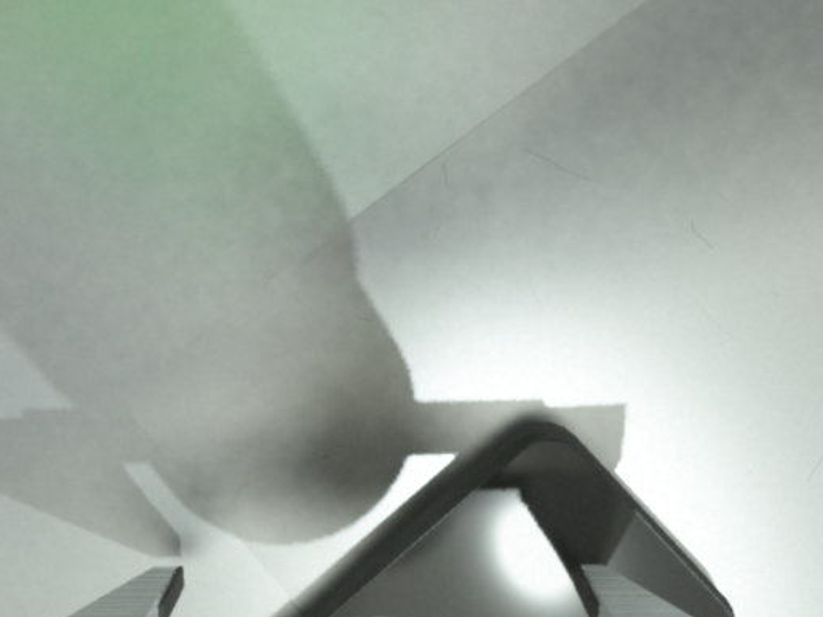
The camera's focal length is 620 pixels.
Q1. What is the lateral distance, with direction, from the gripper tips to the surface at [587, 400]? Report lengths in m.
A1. Right by 0.05 metres.

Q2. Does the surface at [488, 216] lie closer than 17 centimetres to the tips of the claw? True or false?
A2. True.

